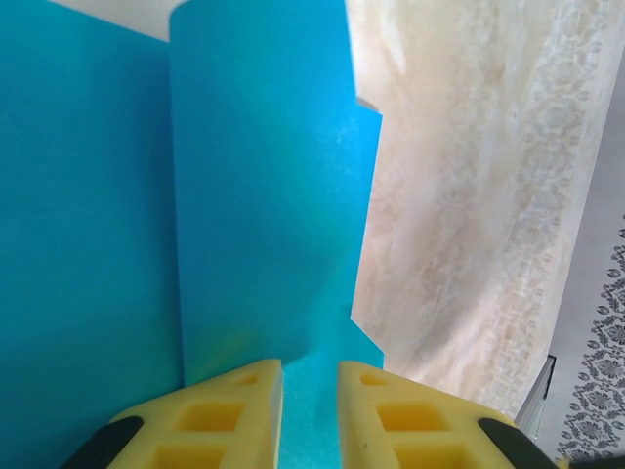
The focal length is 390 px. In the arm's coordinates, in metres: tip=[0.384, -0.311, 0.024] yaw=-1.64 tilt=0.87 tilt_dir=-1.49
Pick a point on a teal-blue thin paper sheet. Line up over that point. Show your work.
Teal-blue thin paper sheet: pixel (270, 161)
Where the gripper would land: (291, 367)
Error right in the picture ≈ -0.005 m
Error up in the picture ≈ 0.052 m
Picture right, in the arm's axes = (cos(yaw), sin(yaw)) = (cos(-1.64), sin(-1.64)) = (-0.069, -0.998)
Picture up, in the arm's axes = (-sin(yaw), cos(yaw)) = (0.998, -0.069)
Move = error right × picture right + error up × picture up = -0.005 × (-0.069, -0.998) + 0.052 × (0.998, -0.069) = (0.052, 0.001) m
Target = tip + move = (0.384, -0.311) + (0.052, 0.001) = (0.436, -0.310) m
Length of the move = √(0.052² + 0.001²) = 0.052 m
Lined up before the move (within 0.02 m)? 0.052 ≥ 0.02, so no
